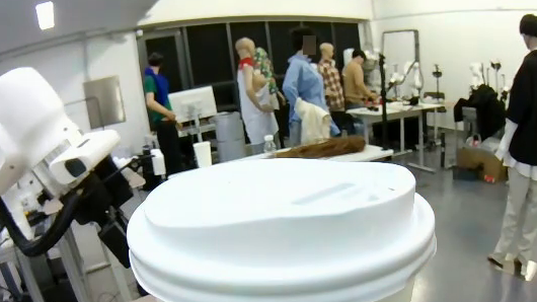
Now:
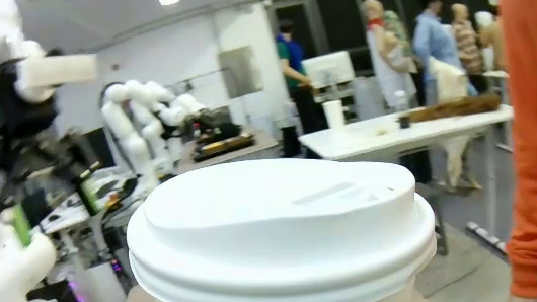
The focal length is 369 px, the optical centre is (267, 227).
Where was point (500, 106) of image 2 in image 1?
[365, 147]
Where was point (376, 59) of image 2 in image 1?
[243, 98]
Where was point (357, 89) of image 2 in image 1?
[219, 125]
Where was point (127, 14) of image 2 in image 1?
[3, 35]
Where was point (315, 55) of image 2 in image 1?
[181, 89]
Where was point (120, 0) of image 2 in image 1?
[0, 20]
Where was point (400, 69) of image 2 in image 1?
[266, 108]
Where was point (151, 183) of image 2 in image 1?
[22, 220]
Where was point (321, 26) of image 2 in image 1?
[188, 60]
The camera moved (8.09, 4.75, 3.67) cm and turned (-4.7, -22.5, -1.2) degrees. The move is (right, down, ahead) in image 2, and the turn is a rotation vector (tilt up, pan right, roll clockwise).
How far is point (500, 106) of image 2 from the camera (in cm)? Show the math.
Match in image 1: (365, 147)
Lens distortion: too large to triangulate
Depth by eye ≈ 165.4 cm
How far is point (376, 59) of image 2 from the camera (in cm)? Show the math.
Match in image 1: (243, 98)
Lens distortion: too large to triangulate
Depth by eye ≈ 275.1 cm
